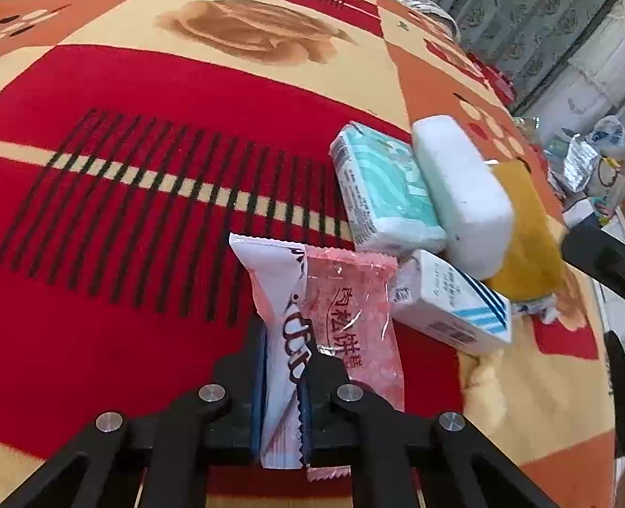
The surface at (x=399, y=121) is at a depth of 27.3 centimeters.
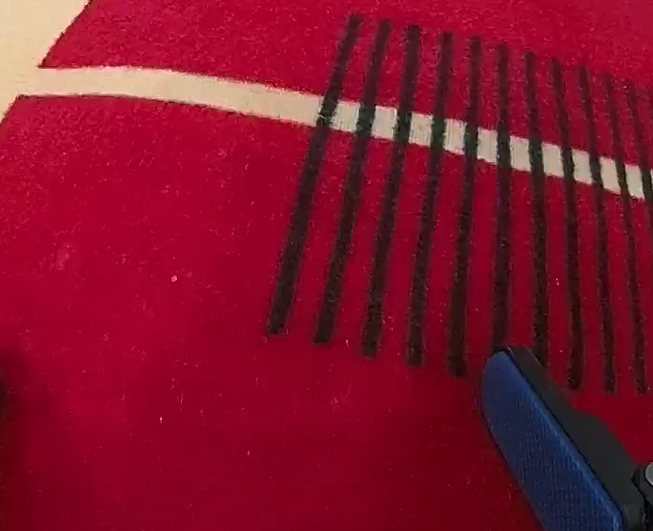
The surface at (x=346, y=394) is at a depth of 11.3 centimeters.
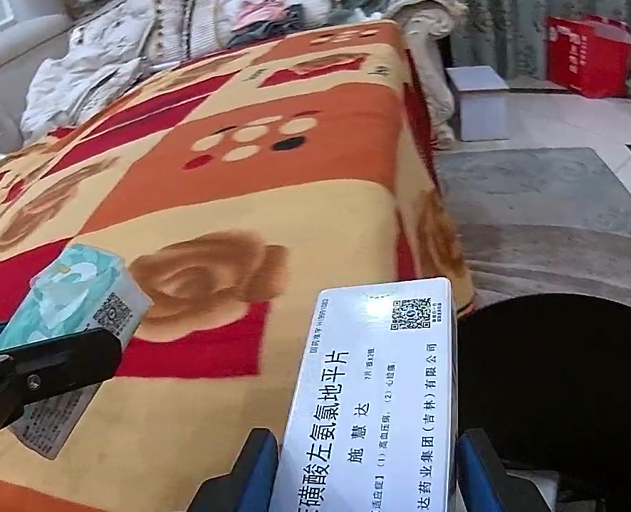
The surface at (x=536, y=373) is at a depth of 24.3 centimeters.
